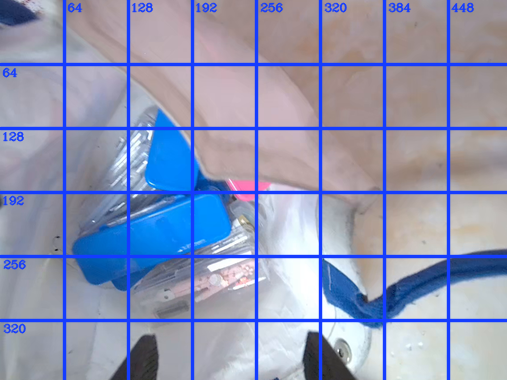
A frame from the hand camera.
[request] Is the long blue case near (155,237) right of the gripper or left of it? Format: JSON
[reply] {"value": "left"}
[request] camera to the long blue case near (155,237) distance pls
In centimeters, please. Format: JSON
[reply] {"value_cm": 28.9}
